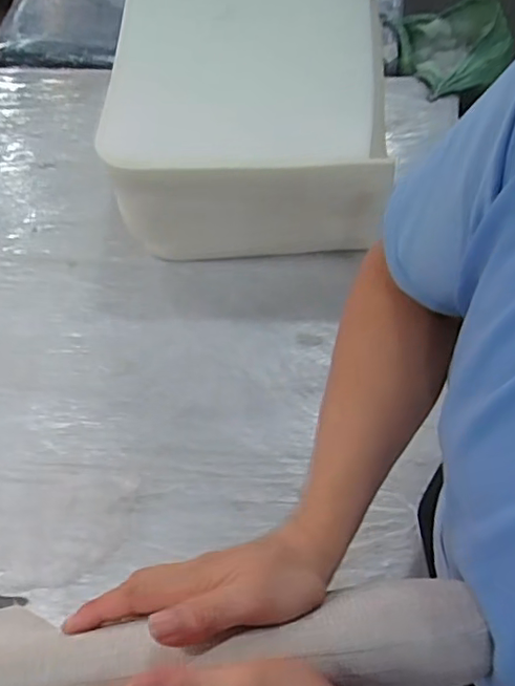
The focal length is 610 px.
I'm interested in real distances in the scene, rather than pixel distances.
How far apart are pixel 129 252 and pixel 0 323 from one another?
251mm

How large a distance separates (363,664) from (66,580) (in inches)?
22.43

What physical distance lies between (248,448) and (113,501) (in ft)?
0.677

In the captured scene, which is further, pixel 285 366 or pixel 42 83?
pixel 42 83

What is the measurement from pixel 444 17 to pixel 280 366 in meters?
0.828

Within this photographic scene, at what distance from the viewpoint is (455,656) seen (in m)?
0.354

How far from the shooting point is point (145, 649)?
0.366 m

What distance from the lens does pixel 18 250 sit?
1091mm

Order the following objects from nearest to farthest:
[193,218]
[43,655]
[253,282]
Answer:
[43,655] < [193,218] < [253,282]

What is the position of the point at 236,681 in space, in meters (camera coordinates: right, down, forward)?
(-0.011, 0.181, 0.321)

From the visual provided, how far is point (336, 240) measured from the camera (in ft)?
3.227

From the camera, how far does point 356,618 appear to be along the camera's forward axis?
0.371 meters

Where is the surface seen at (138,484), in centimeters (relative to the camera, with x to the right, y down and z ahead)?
(-17.0, 20.2, 86.0)

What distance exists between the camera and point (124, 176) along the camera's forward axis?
86.5cm

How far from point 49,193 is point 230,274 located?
404 millimetres

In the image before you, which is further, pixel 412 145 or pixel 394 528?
pixel 412 145

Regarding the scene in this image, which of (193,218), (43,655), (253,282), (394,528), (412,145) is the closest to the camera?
(43,655)

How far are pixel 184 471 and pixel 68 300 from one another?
374mm

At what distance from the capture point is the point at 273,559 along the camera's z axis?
390 millimetres

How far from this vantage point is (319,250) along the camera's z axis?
101.0cm

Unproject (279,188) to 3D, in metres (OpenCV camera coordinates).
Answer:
(0.031, -0.218, 0.864)

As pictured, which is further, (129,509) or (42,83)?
(42,83)

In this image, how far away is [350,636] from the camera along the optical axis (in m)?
0.361
